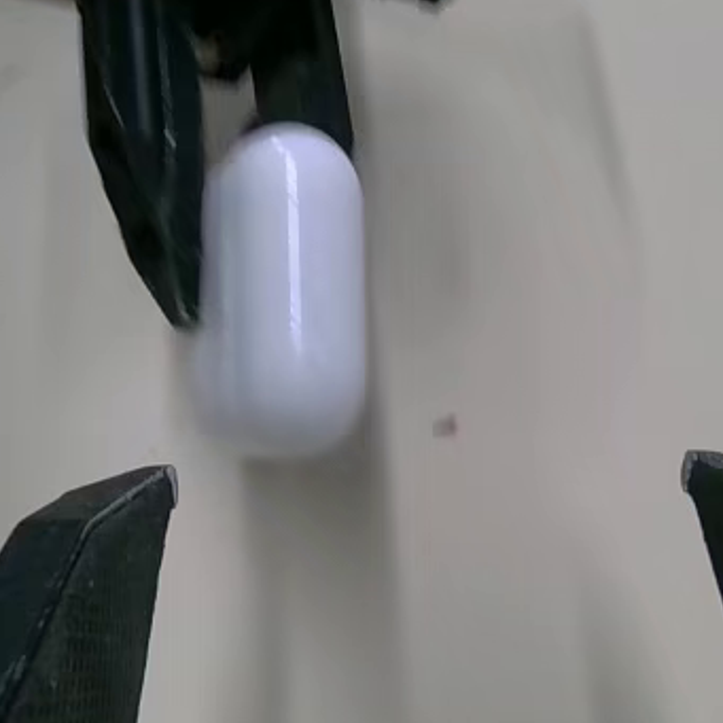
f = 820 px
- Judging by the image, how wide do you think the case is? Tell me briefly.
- 0.028 meters
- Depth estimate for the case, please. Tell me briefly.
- Roughly 0.132 meters from the viewpoint.
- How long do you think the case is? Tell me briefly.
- close to 0.058 meters
